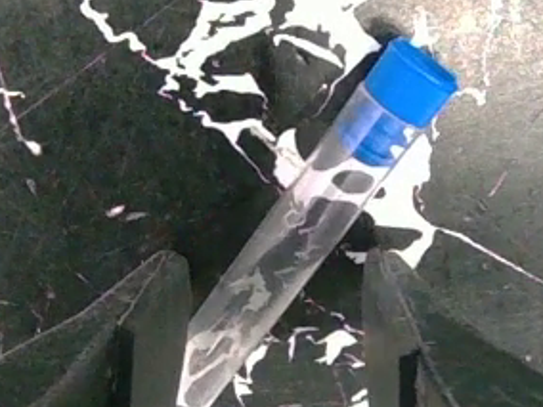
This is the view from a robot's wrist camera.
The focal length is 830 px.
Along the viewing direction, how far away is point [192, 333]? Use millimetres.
160 mm
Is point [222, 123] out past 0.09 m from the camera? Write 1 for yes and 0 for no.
1
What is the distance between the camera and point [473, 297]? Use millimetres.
161 mm
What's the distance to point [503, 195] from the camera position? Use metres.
0.150 m
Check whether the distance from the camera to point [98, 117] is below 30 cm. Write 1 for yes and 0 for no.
1
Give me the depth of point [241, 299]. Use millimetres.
157 mm
